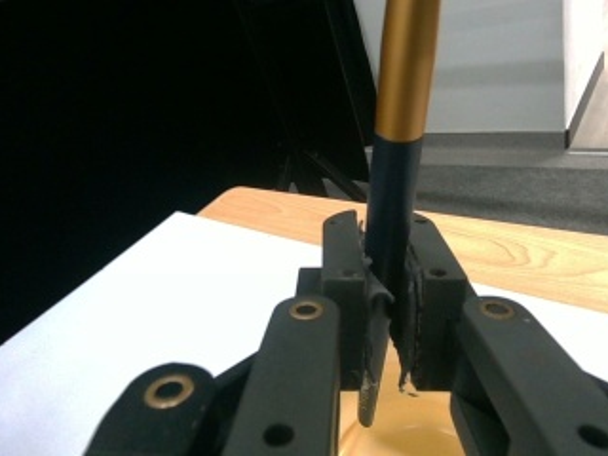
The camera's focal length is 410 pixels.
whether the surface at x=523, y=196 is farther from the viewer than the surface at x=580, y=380 Yes.
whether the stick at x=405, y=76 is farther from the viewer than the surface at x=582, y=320 No.
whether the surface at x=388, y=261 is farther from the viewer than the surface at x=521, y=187 No.
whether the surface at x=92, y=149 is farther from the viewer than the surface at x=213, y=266 Yes.
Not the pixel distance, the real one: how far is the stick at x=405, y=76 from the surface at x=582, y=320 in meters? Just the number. 0.254
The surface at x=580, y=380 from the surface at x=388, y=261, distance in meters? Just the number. 0.040
